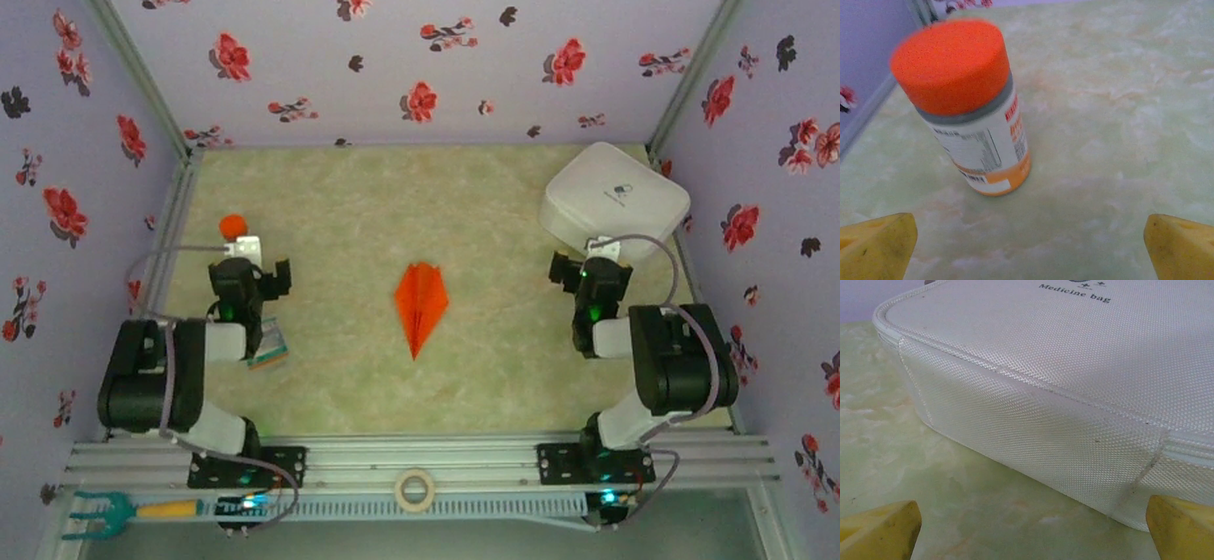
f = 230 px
Q: Okay, point <1093, 254> versus point <906, 223>: which one's closer to the camera?
a) point <1093, 254>
b) point <906, 223>
A: b
Q: Tell me how far into the scene the bottle @ <975, 117> sits, measured from the camera.
a) 0.07 m
b) 0.17 m
c) 0.11 m
A: c
Q: Give the depth of point <1077, 57> relative to the camera.
a) 1.23 m
b) 0.27 m
c) 0.57 m
d) 0.12 m
A: b
Q: How far is point <956, 109> from me, looking through this camera?
a) 0.06 m
b) 0.03 m
c) 0.10 m
d) 0.02 m
A: c
Q: distance from camera to point <914, 231>?
a) 0.09 m
b) 0.15 m
c) 0.25 m
d) 0.41 m
A: a
Q: Give me the range from the camera to point <915, 105>.
a) 0.15 m
b) 0.07 m
c) 0.10 m
A: c
Q: Tell me the distance from the viewpoint to point <1022, 115>.
a) 0.05 m
b) 0.10 m
c) 0.22 m
A: c
Q: Measure the bottle @ <975, 117> to point <956, 109>, straight line. Measure in metres. No need to be exact.
A: 0.01 m
